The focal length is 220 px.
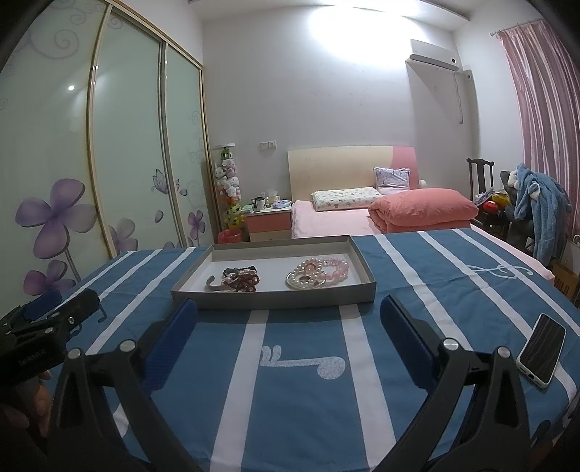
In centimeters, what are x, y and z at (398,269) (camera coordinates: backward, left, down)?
(-37.8, -20.5, 6.2)

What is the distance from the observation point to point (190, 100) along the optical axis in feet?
5.82

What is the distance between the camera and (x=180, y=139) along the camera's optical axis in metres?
1.66

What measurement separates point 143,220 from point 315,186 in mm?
1681

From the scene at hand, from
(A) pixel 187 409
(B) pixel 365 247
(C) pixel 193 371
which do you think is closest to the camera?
(A) pixel 187 409

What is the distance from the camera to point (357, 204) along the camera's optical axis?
189.9cm

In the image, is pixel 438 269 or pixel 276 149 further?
pixel 276 149

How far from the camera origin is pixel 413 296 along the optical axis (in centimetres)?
29.6

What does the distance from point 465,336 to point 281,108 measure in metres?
2.45

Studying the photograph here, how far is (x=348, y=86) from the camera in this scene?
6.520 ft

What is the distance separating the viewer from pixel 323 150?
2.19 meters

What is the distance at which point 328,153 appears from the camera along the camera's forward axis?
2193 mm

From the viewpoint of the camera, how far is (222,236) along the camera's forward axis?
2157 millimetres

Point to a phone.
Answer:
(542,358)

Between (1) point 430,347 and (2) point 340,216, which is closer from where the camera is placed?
(1) point 430,347

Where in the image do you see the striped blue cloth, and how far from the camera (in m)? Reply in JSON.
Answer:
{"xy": [301, 399], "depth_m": 0.173}

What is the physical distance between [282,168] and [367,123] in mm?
1073

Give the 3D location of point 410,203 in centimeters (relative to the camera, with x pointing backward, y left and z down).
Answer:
(-120.1, -74.0, -20.4)

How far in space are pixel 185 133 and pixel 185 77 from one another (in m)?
0.64
